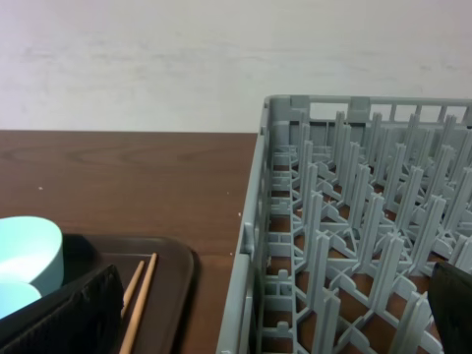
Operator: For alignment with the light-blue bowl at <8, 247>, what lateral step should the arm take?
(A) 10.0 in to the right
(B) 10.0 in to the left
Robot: (B) 10.0 in to the left
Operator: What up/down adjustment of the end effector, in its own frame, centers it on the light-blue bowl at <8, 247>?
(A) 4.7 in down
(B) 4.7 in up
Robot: (A) 4.7 in down
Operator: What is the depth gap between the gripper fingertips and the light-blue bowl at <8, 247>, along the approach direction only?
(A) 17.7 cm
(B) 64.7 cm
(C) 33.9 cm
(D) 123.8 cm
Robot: (A) 17.7 cm
